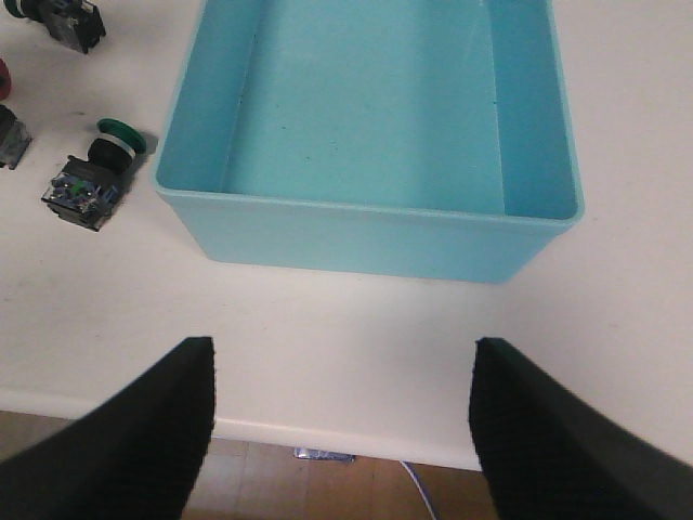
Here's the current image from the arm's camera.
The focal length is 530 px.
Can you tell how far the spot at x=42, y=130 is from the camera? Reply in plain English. About 43cm.
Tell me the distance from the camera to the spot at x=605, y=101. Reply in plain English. Approximately 46cm.
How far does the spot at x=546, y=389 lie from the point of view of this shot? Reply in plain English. Close to 9cm.
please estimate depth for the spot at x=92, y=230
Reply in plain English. It's roughly 39cm from the lens.
